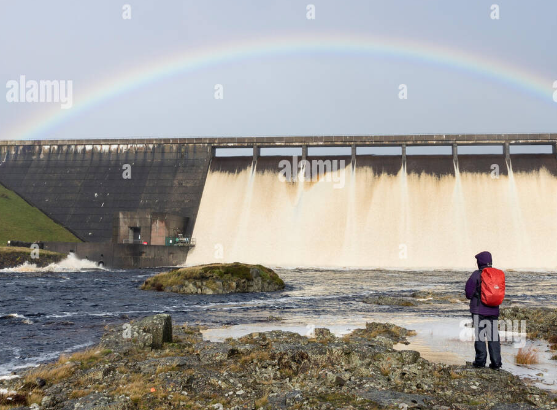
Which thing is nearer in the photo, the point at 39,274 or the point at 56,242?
the point at 39,274

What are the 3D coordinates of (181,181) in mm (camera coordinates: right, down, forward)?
(-12344, -3037, 73149)

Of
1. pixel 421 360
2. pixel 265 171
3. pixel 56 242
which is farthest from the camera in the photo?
pixel 265 171

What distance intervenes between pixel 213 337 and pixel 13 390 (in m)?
7.05

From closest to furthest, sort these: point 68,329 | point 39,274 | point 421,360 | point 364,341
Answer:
point 421,360
point 364,341
point 68,329
point 39,274

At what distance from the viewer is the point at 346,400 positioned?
31.6 feet

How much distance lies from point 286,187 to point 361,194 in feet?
31.1

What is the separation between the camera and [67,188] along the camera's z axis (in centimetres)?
7646

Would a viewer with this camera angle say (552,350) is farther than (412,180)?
No

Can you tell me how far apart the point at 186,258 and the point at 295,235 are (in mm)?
12840

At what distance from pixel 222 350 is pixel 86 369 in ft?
10.5

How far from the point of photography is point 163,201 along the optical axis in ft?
235

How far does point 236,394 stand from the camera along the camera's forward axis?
33.8 ft

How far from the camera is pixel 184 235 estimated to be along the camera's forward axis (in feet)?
217

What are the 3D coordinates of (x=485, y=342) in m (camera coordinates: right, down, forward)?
(4.34, 2.88, 11.61)

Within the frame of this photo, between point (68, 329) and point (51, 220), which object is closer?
point (68, 329)

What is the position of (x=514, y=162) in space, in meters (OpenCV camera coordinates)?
(29.02, -5.24, 67.74)

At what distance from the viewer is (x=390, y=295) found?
3150 centimetres

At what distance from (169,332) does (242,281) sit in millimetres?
19923

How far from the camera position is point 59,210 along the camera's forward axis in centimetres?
7456

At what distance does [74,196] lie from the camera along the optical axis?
7526 cm

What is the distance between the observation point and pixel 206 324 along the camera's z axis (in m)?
20.8

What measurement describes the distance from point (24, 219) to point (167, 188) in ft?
58.3
